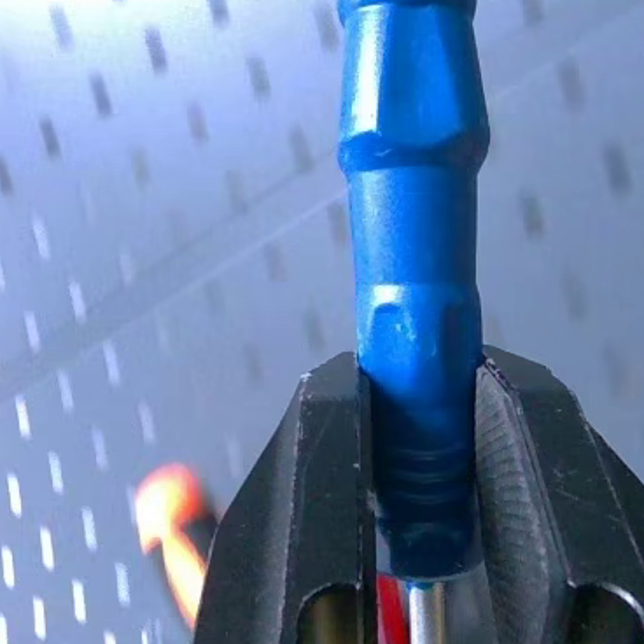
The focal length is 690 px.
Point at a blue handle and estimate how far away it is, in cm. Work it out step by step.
Pixel: (415, 135)
Edge pixels: (353, 252), (474, 251)
Size in pixels = sqrt((474 - 353)**2 + (252 - 251)**2) = 121 px
Physical size ~ 1.6 cm
Distance = focal length * physical size / size in pixels = 690 * 1.6 / 121 = 9.1 cm
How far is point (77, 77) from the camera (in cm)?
23.6
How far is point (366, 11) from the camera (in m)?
0.093
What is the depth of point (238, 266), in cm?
23.4
